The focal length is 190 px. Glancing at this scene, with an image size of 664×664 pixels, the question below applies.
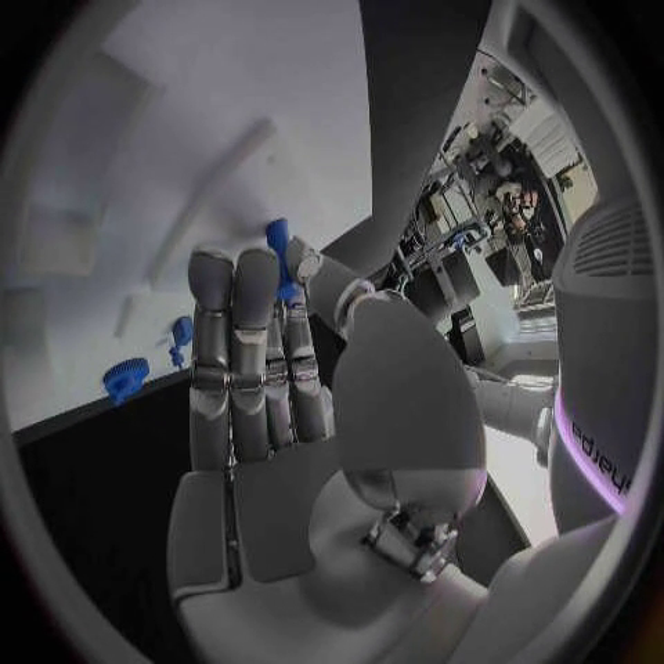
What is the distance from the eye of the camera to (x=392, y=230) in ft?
0.972

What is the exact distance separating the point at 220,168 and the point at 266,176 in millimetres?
27

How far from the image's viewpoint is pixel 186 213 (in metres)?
0.071

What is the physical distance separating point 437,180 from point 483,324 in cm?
274.7

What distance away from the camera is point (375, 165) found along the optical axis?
12.6cm

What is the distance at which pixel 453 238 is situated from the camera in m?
1.036

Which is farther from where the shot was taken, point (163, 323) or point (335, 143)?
point (163, 323)

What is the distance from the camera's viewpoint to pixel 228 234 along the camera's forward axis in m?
0.104

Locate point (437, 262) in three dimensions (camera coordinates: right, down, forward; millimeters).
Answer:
(736, -368, 1075)

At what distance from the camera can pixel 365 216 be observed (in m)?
0.198

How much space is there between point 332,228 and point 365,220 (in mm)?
57

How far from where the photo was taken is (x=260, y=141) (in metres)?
0.065

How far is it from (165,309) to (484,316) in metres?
3.805

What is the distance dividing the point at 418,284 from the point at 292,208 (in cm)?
126.0

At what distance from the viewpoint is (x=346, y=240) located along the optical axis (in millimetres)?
238

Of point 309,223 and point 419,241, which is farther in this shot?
point 419,241

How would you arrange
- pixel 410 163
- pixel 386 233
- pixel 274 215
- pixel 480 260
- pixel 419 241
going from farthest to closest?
pixel 480 260 > pixel 419 241 > pixel 386 233 > pixel 410 163 > pixel 274 215

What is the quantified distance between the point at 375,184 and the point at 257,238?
4.53 inches

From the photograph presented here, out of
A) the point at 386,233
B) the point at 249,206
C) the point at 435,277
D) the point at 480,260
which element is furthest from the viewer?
the point at 480,260

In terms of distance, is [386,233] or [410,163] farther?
[386,233]

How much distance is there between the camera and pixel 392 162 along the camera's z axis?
130 mm

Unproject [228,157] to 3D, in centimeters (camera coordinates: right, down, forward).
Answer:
(-4.4, -6.3, 6.2)

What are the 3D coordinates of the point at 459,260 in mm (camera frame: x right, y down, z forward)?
(908, -386, 1046)
